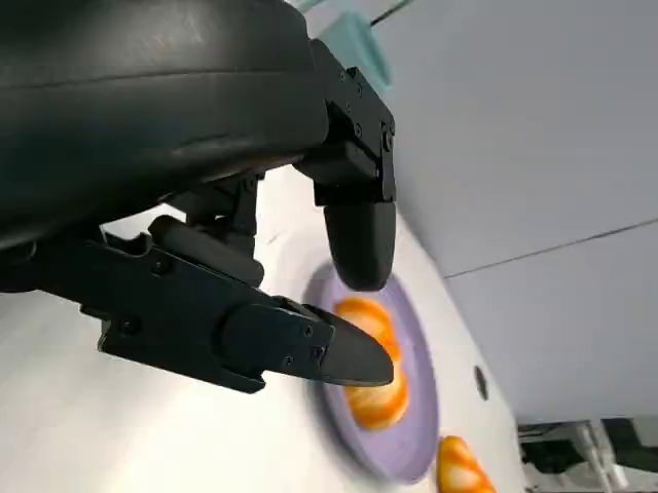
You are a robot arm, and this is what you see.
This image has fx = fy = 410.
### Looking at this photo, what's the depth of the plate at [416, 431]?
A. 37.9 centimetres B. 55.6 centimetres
A

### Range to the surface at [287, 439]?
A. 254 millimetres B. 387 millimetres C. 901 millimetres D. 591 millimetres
A

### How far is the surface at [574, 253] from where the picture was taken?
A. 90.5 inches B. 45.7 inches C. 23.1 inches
C

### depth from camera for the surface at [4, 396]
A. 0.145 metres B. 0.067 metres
A

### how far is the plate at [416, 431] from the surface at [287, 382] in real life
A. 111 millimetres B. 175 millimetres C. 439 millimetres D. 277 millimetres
B

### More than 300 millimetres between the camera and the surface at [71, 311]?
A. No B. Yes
A

